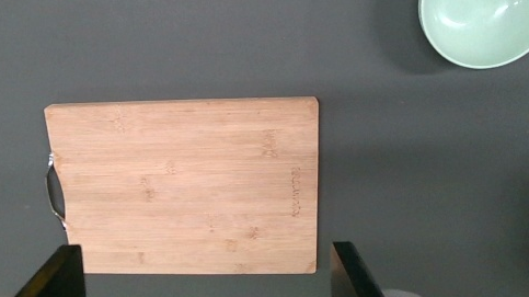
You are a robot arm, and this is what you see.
Question: From the wrist camera view, how far is the wooden cutting board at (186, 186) from the fingertips in centimetres?
Answer: 37.7

